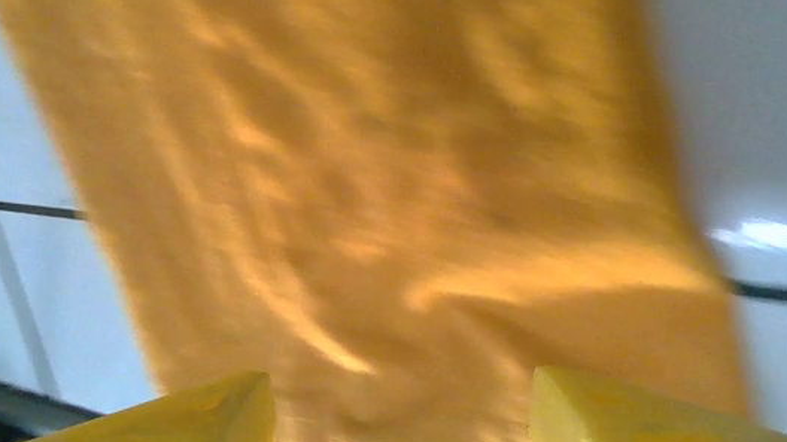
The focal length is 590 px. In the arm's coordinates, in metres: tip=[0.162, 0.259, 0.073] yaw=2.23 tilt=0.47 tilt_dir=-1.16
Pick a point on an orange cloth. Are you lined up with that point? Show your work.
Orange cloth: pixel (334, 55)
Where the gripper would land: (506, 245)
Error right in the image ≈ -0.044 m
Error up in the image ≈ 0.044 m
Image right, in the arm's axes = (cos(yaw), sin(yaw)) = (cos(2.23), sin(2.23)) = (-0.612, 0.790)
Image up, in the arm's axes = (-sin(yaw), cos(yaw)) = (-0.790, -0.612)
Move = error right * image right + error up * image up = -0.044 * (-0.612, 0.790) + 0.044 * (-0.790, -0.612) = (-0.008, -0.062) m
New position = tip + move = (0.162, 0.259) + (-0.008, -0.062) = (0.154, 0.197) m
Distance to move = sqrt((-0.008)^2 + (-0.062)^2) = 0.063 m
Lined up (within 0.02 m)? 0.063 >= 0.02, so no
